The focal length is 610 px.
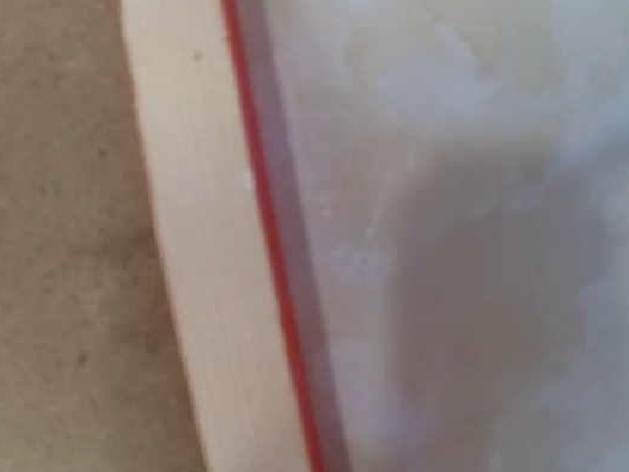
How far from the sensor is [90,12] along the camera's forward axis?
95mm

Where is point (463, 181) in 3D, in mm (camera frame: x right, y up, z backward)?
(26, 9, -103)

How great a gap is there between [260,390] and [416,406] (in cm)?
2.9

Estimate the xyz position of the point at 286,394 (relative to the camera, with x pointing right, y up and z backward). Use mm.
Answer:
(-5, -26, -96)

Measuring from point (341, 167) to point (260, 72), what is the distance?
0.071 ft

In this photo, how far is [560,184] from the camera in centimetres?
10.3

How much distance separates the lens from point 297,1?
0.10 metres

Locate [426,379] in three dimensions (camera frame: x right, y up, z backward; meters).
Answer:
(0.020, -0.025, -0.105)

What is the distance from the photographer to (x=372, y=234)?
0.340 ft

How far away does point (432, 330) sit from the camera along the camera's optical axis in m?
0.10

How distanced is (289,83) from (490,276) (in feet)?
0.16

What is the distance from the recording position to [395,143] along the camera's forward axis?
103 mm

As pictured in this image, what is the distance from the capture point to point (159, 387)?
99 millimetres

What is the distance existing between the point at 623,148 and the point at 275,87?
0.06 m

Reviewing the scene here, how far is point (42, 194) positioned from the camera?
0.317 ft

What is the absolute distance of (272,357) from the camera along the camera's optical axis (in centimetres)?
9.6

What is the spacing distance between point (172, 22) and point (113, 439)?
0.232 ft
